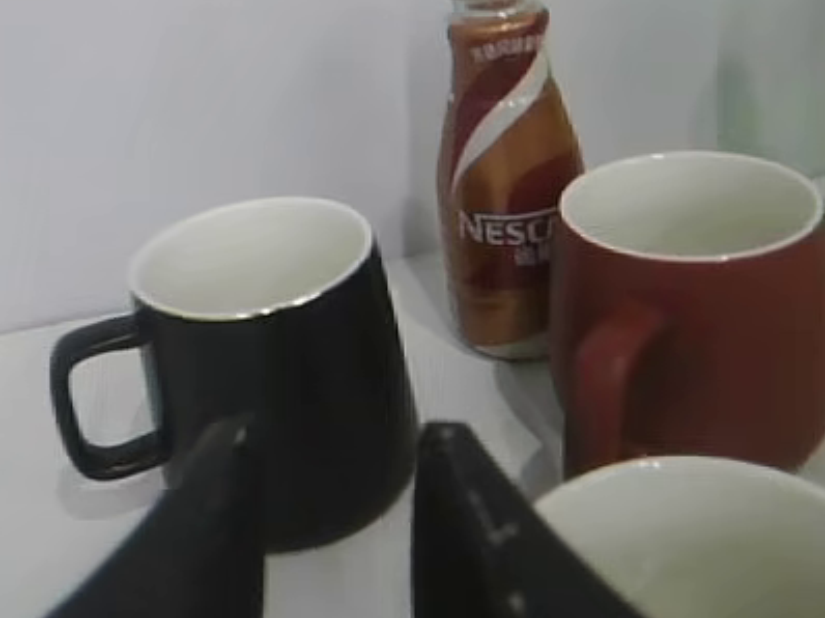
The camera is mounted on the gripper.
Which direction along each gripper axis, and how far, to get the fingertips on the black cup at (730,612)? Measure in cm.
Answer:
It's 8.1 centimeters to the right, 7.4 centimeters down and 6.4 centimeters forward.
